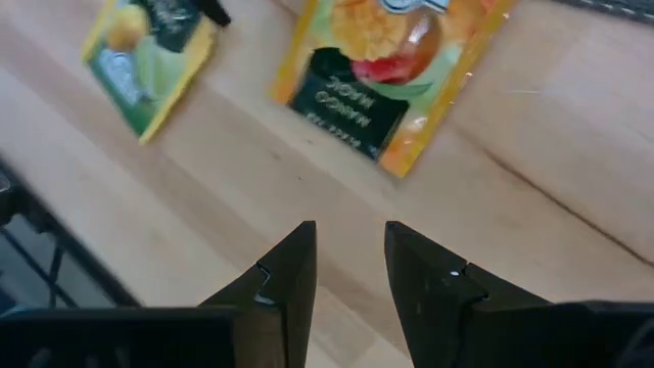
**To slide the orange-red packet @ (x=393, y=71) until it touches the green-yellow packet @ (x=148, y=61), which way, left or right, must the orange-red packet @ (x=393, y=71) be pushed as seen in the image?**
left

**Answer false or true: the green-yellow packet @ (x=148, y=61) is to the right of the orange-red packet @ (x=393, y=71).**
false

